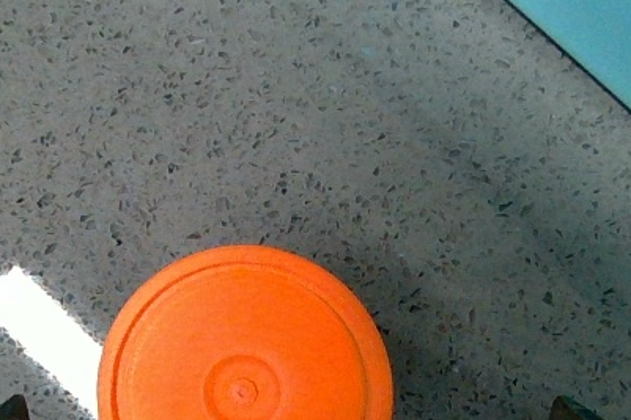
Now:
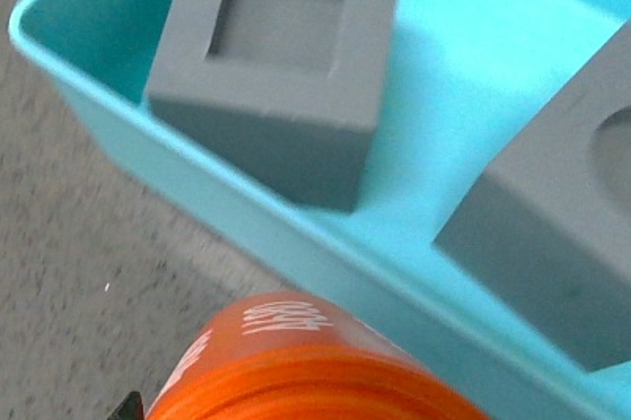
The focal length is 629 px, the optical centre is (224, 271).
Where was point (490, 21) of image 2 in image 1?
out of view
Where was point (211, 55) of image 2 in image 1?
out of view
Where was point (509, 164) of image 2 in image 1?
out of view
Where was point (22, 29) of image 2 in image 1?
out of view
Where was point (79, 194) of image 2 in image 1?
out of view
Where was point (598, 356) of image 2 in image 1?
out of view
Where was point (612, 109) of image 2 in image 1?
out of view
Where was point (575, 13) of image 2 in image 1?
out of view
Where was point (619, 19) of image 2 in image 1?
out of view
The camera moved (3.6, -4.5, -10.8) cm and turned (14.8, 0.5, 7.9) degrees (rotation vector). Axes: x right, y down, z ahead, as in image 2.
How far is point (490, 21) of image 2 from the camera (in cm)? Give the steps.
Match in image 1: out of view, so can't triangulate
Depth by eye ≈ 33.1 cm
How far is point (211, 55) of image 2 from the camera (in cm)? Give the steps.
Match in image 1: out of view, so can't triangulate
Depth by eye ≈ 24.7 cm
